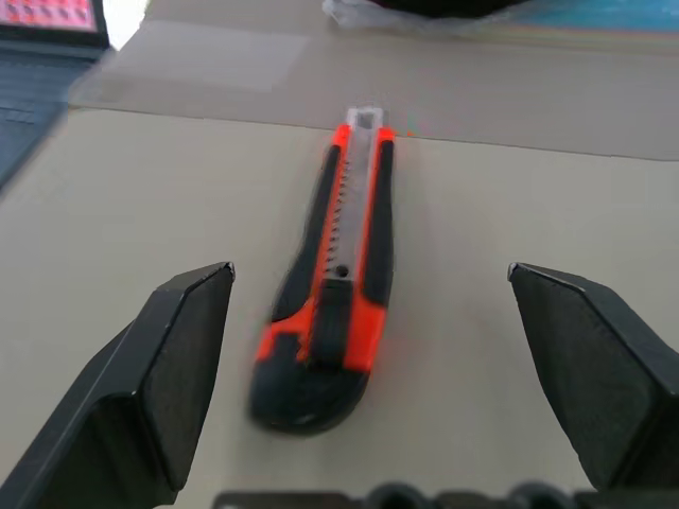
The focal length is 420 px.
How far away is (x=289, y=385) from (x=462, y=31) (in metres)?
0.24

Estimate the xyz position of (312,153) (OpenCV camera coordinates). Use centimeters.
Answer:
(-1.3, -5.0, 20.5)

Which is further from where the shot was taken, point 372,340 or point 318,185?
point 318,185

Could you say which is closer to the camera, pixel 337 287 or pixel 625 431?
pixel 625 431

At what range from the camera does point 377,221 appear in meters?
0.17

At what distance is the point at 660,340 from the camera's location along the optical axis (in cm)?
6.5

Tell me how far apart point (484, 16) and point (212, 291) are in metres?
0.25

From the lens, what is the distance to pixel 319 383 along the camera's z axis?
5.02 inches

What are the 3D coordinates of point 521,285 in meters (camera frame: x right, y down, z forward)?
(0.044, 0.007, 0.100)

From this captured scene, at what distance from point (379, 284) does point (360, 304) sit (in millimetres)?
11

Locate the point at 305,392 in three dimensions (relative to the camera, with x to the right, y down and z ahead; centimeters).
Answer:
(-1.0, 4.1, 12.6)

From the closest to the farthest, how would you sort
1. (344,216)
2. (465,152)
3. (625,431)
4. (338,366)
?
(625,431) < (338,366) < (344,216) < (465,152)

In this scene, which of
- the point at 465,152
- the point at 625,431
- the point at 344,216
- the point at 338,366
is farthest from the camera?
the point at 465,152

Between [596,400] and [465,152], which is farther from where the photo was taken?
[465,152]

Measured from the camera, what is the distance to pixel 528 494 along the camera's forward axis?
0.177 feet

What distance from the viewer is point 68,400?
0.190 ft

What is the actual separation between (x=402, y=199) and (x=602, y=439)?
0.423ft

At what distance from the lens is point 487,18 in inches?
9.98

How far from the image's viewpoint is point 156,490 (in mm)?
68

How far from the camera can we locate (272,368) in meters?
0.13

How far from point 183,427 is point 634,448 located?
0.07 m

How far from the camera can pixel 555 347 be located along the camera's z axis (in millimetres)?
84
